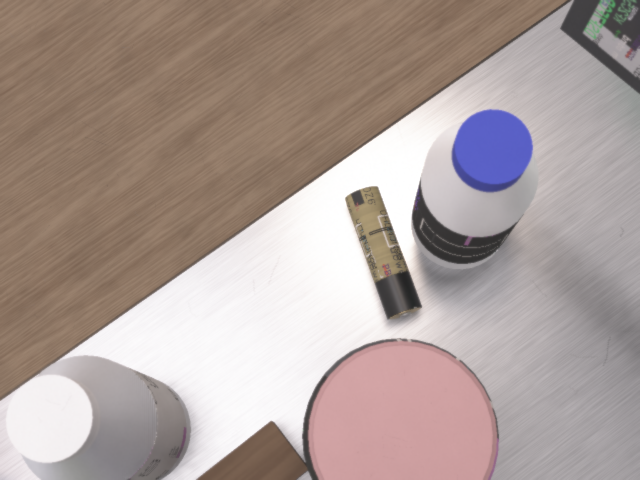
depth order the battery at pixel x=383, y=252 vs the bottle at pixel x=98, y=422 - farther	the battery
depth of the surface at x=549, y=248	532 mm
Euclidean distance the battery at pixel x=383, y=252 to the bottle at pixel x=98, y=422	188 mm
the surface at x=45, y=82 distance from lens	1406 mm
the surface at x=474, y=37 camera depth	1404 mm
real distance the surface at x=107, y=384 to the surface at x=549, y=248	242 mm
